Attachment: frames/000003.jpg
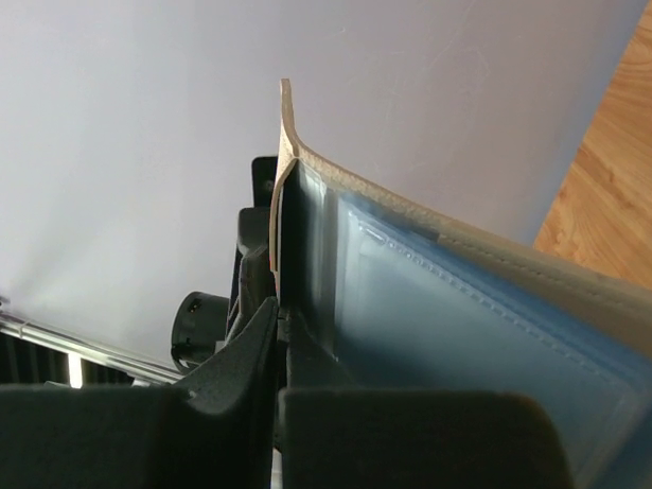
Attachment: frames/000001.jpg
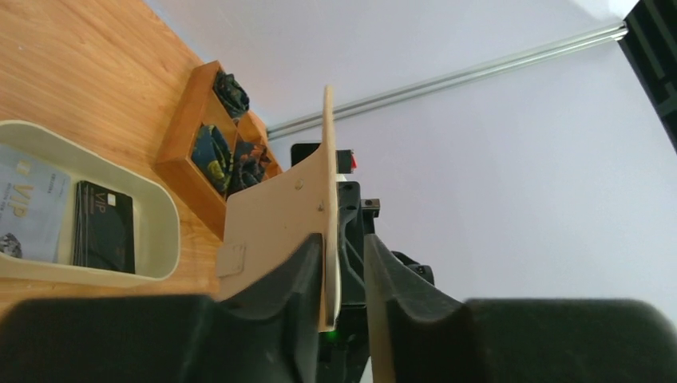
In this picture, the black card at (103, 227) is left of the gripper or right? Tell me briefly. Left, judging by the image.
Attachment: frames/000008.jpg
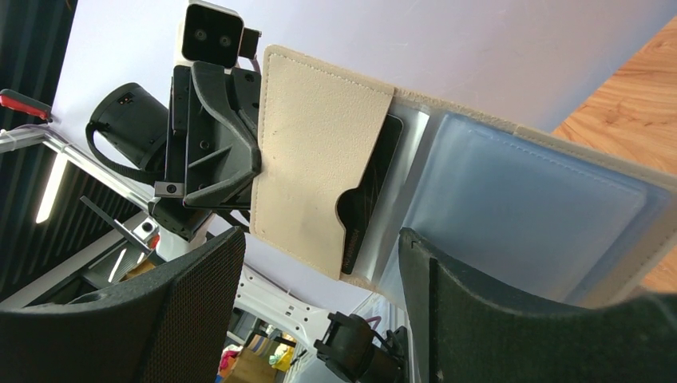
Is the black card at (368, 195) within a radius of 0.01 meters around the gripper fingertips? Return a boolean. false
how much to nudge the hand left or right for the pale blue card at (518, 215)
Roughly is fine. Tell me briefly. 0.07 meters to the right or so.
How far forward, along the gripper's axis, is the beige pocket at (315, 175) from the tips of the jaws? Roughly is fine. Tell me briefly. Roughly 0.02 meters ahead of the tips.
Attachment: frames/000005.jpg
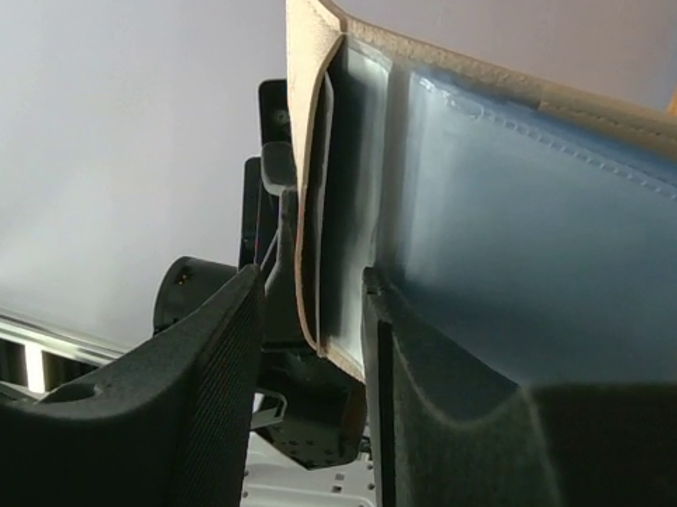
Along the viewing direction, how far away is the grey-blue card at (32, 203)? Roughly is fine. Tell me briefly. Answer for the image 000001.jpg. Roughly 0.26 meters from the viewpoint.
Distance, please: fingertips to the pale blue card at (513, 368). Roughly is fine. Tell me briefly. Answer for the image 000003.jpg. Distance is 0.07 meters.
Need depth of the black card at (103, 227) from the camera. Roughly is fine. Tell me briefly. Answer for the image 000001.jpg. Approximately 0.32 meters.
